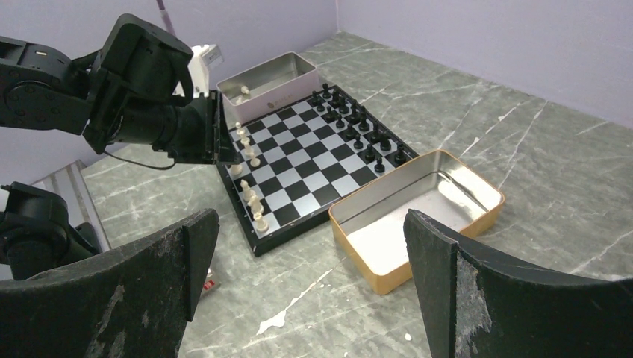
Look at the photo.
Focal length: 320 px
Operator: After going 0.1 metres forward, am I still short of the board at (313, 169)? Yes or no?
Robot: Yes
